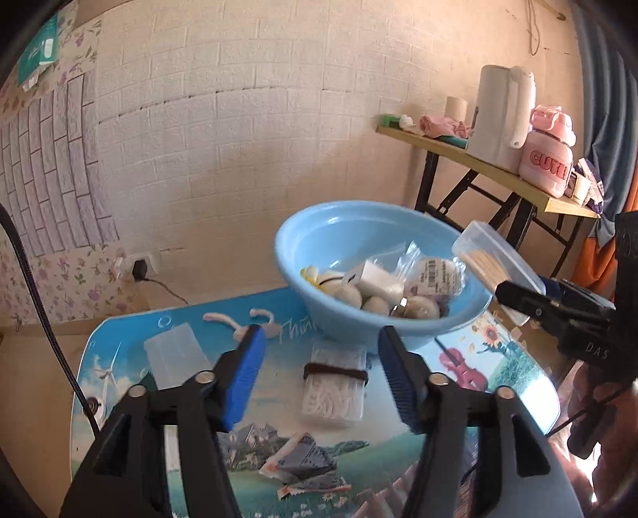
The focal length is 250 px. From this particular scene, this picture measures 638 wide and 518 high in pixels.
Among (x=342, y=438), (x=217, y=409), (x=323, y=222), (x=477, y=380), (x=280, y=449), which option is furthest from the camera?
(x=323, y=222)

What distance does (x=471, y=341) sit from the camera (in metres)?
0.267

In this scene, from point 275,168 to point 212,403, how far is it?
27.89 inches

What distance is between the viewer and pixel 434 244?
1.082 ft

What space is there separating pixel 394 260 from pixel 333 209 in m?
0.113

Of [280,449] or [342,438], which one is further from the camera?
[342,438]

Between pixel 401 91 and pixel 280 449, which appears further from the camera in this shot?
pixel 401 91

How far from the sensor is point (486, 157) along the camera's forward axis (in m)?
0.353

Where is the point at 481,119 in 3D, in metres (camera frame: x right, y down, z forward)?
(0.313, -0.284, 0.333)

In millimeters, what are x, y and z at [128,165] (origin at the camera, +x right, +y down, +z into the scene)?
(-558, -294, 505)

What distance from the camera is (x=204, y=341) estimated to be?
0.824ft

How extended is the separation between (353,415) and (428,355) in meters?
0.125

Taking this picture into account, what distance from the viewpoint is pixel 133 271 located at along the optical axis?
2.079 ft

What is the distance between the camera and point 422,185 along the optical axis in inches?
29.36

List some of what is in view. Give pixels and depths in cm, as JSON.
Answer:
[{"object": "blue basin", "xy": [311, 239], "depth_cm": 32.0}, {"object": "grey snack sachet", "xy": [303, 464], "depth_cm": 13.1}, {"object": "printed tabletop", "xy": [514, 375], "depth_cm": 21.4}]

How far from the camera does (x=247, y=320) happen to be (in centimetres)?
28.4

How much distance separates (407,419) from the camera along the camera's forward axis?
6.8cm

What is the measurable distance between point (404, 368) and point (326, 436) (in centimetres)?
15.0
